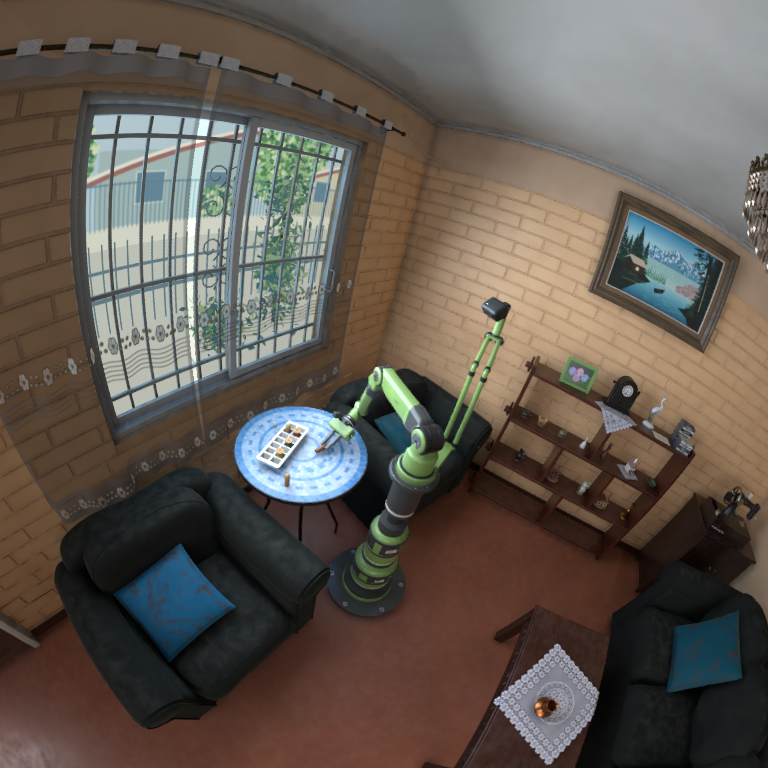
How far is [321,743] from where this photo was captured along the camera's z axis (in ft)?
2.500

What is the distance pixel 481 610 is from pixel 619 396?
1433mm

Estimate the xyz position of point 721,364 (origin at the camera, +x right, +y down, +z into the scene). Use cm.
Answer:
(203.1, -11.7, 123.3)

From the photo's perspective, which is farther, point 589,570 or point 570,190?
point 589,570

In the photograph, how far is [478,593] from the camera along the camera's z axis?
5.161ft

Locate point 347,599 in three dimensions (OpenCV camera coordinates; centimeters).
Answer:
(-18.2, 107.2, 139.2)

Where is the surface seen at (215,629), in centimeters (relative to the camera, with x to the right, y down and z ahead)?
(-57.9, 84.3, 80.5)

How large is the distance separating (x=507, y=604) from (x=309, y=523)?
126.9cm

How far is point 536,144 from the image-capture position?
141.9 cm

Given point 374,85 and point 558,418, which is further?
point 558,418

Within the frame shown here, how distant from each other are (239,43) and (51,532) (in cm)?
188.2

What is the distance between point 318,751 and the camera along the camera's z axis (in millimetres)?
724

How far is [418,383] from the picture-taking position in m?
1.998

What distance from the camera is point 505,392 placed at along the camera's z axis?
213.4cm

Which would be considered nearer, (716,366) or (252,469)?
(252,469)

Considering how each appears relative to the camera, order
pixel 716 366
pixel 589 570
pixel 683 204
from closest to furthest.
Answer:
pixel 683 204 < pixel 716 366 < pixel 589 570

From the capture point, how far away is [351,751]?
750 millimetres

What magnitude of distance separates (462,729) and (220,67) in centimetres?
267.6

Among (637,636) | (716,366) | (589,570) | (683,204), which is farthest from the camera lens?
(589,570)

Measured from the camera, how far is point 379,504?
1635 millimetres

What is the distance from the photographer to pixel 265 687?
0.937 meters

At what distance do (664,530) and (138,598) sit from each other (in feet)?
10.091

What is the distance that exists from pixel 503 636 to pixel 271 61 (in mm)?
2690
